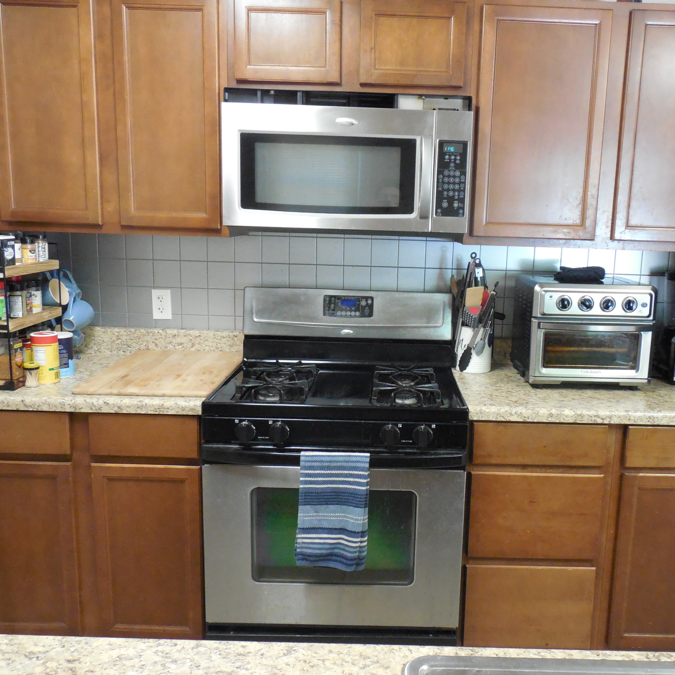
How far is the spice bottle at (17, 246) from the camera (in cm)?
196.6
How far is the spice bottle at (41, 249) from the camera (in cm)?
210.8
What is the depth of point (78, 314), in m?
2.29
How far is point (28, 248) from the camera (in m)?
2.02
